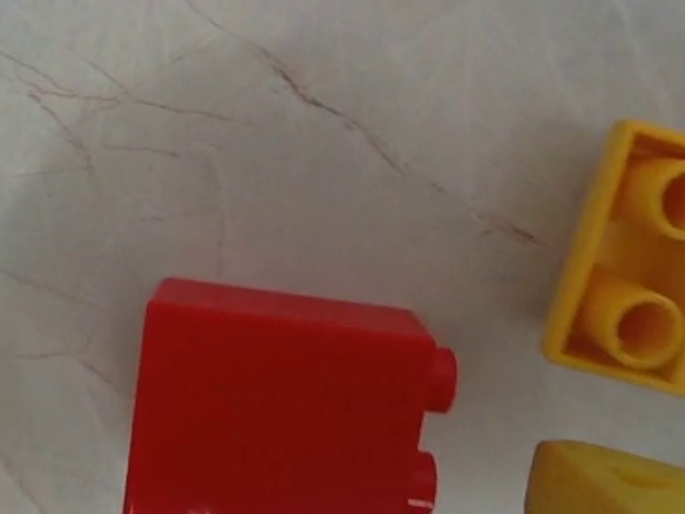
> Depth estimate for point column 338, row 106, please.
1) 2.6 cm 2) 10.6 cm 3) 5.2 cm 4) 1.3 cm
2
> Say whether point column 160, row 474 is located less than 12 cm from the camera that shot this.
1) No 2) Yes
2
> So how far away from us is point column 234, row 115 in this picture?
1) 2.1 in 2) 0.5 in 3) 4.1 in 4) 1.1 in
3
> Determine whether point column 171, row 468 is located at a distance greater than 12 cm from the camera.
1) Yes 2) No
2
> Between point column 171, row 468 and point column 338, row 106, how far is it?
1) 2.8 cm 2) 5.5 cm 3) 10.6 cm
2
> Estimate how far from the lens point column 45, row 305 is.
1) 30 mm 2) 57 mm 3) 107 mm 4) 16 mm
3
